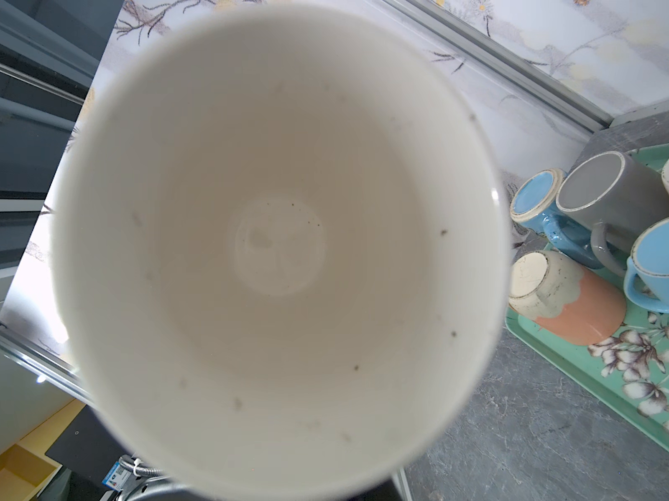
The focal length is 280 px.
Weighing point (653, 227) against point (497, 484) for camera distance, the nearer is point (653, 227).
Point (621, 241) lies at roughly 343 millimeters from the camera.
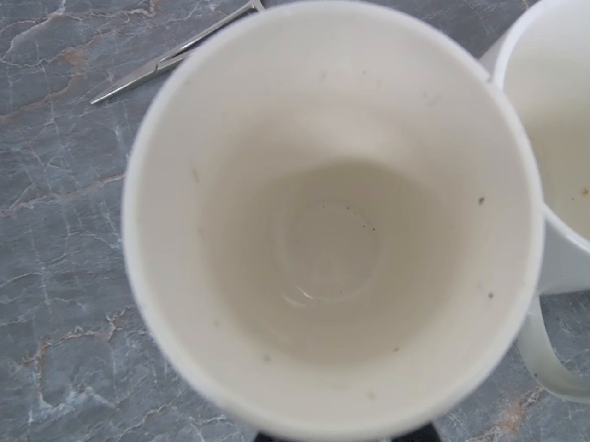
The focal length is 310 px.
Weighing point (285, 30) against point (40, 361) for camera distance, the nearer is point (285, 30).
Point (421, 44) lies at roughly 65 millimeters from the camera.
